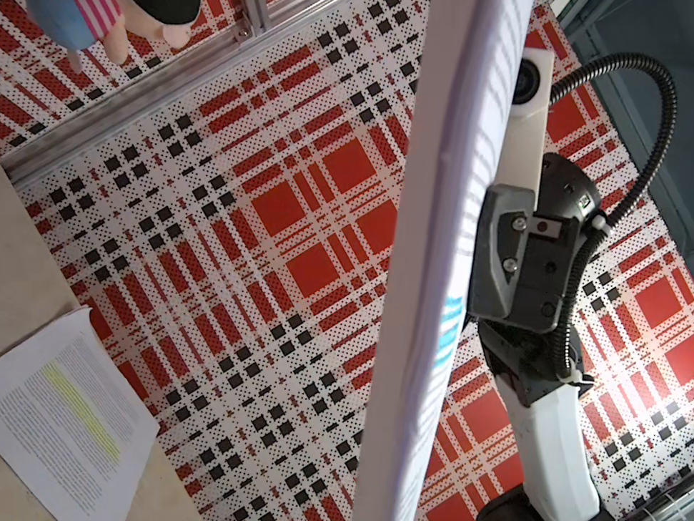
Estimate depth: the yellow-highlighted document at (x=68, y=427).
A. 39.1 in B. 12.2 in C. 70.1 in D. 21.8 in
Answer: D. 21.8 in
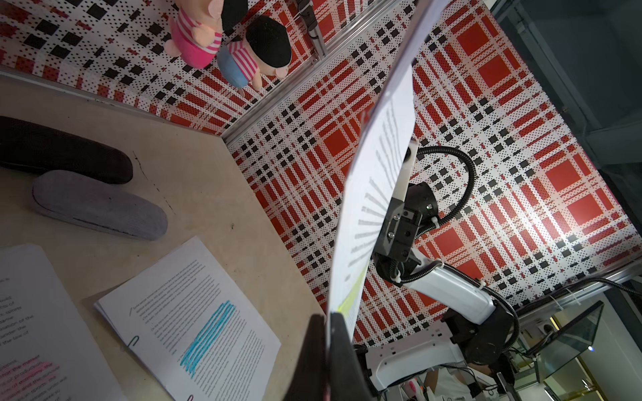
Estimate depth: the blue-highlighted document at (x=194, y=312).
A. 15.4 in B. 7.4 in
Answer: A. 15.4 in
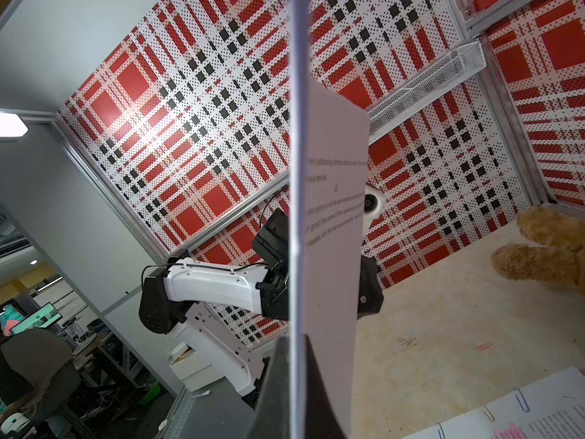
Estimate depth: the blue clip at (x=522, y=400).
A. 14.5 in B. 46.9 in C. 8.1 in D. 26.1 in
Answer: A. 14.5 in
